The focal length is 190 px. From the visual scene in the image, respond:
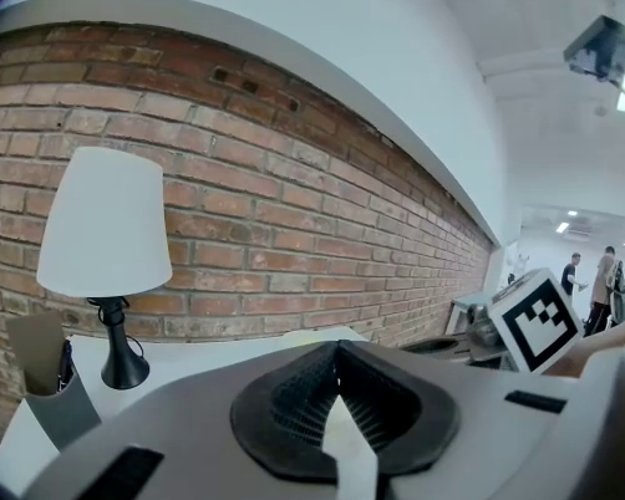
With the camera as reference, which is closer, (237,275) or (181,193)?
(181,193)

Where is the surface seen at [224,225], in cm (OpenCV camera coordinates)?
(-19.3, -5.3, 40.0)

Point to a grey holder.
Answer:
(47,377)

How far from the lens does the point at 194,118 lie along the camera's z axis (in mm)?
324

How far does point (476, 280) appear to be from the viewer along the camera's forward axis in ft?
5.46

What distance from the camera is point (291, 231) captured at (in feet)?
1.58

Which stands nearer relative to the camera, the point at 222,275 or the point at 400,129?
the point at 222,275

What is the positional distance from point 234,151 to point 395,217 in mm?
582

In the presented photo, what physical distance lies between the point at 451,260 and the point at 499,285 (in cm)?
196.4

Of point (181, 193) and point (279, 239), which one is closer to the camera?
point (181, 193)

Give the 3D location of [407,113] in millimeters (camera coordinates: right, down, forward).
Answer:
(265, -406, 438)

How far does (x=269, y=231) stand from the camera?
1.486 feet

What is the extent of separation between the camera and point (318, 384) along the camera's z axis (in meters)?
0.09

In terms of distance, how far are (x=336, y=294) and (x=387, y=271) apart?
0.26 meters

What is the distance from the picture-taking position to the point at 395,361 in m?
0.07

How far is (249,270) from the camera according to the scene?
44.3cm

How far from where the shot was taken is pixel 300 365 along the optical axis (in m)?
0.08

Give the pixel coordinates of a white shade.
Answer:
(103,239)

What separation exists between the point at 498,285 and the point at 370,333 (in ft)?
8.89
